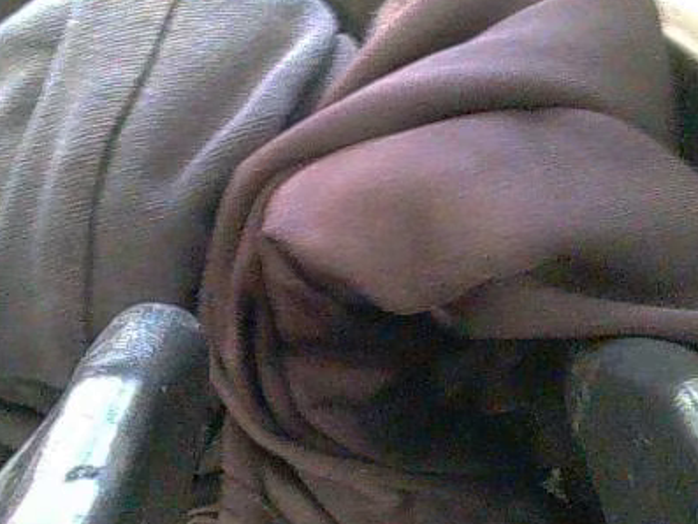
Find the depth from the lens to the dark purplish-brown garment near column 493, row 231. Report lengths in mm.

85 mm.

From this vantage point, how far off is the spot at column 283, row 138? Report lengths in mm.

104 mm.

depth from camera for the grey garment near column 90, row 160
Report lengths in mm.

Depth: 118 mm.

